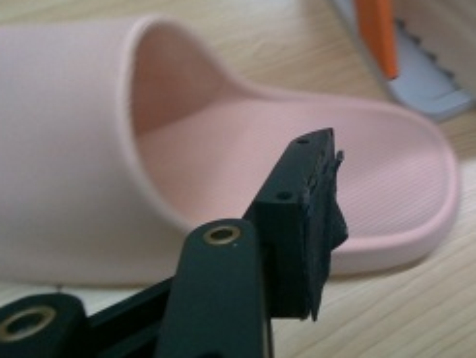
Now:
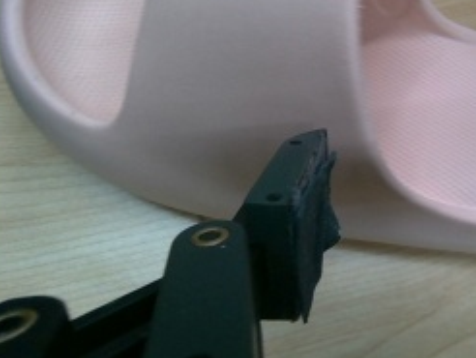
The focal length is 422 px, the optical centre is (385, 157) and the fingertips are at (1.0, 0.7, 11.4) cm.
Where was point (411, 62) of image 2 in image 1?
[230, 126]
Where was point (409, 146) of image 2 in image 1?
[227, 198]
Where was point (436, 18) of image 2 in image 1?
[248, 85]
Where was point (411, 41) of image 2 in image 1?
[230, 108]
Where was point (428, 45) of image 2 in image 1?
[244, 109]
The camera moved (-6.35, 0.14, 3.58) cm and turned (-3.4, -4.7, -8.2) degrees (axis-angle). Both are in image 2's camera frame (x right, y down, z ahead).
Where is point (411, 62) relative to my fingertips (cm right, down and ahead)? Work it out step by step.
In image 1: (230, 126)
Lens distortion: small
With the camera's turn undone = (230, 126) rotated by (3.4, 4.7, 8.2) degrees = (275, 83)
Parallax in x = 275 − 411 = -136 px
Pixels from centre = 275 − 385 = -110 px
Depth = (focal length × move right − pixels from centre × move ahead) ÷ parallax = (422 × (-6.35) − (-110) × 3.58) ÷ (-136) = (-2679.7 − (-393.8)) ÷ (-136) = -2285.9 ÷ (-136) = 16.8 cm
Right of the camera = (x − centre x) × depth ÷ focal length = (411 − 385) × 16.8 ÷ 422 = 1.0 cm
Down from the camera = (y − centre y) × depth ÷ focal length = (62 − 157) × 16.8 ÷ 422 = -3.8 cm
Offset = (right, down, depth) − fingertips = (1.0, -3.8, 16.8) − (1.0, 0.7, 11.4) = (0.0, -4.5, 5.4) cm
Between the fingers? no
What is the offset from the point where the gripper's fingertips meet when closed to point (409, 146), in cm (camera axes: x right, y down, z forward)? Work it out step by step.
In image 1: (227, 198)
Lens distortion: small
With the camera's turn undone = (227, 198) rotated by (3.4, 4.7, 8.2) degrees = (263, 152)
Parallax in x = 263 − 409 = -146 px
Pixels from centre = 263 − 385 = -122 px
Depth = (focal length × move right − pixels from centre × move ahead) ÷ parallax = (422 × (-6.35) − (-122) × 3.58) ÷ (-146) = (-2679.7 − (-436.76)) ÷ (-146) = -2242.94 ÷ (-146) = 15.4 cm
Right of the camera = (x − centre x) × depth ÷ focal length = (409 − 385) × 15.4 ÷ 422 = 0.9 cm
Down from the camera = (y − centre y) × depth ÷ focal length = (146 − 157) × 15.4 ÷ 422 = -0.4 cm
Offset = (right, down, depth) − fingertips = (0.9, -0.4, 15.4) − (1.0, 0.7, 11.4) = (-0.1, -1.1, 4.0) cm
Between the fingers? no
